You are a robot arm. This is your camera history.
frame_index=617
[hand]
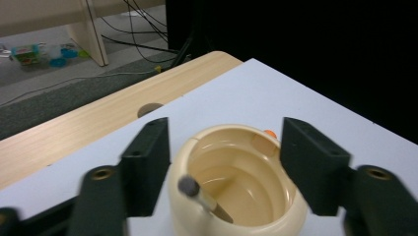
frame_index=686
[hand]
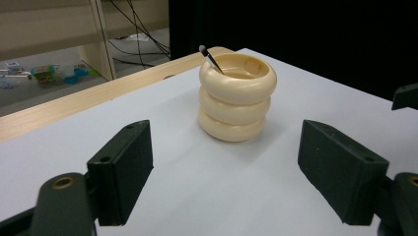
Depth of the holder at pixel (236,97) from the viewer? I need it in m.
0.25 m
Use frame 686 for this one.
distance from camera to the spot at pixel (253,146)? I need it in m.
0.31 m
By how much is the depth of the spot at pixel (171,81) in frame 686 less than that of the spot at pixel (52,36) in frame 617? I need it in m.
1.33 m
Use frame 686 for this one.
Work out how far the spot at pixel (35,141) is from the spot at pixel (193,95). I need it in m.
0.24 m
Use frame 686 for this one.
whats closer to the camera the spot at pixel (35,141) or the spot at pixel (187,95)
The spot at pixel (35,141)
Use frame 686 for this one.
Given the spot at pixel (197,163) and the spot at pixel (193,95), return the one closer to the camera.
The spot at pixel (197,163)
